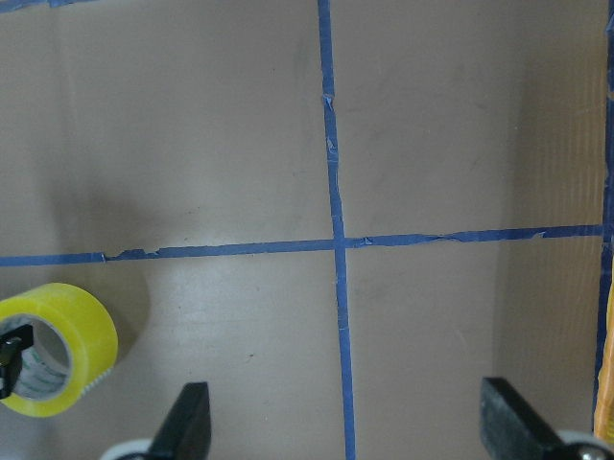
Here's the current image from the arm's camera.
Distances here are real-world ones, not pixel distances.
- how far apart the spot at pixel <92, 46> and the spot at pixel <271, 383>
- 36 centimetres
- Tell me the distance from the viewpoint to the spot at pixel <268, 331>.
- 43 centimetres
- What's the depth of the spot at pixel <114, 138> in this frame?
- 41 centimetres
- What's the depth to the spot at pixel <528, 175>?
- 38 centimetres
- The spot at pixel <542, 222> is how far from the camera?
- 39 centimetres
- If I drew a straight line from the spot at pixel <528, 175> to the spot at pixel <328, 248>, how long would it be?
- 19 centimetres
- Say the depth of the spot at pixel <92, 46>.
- 40 centimetres
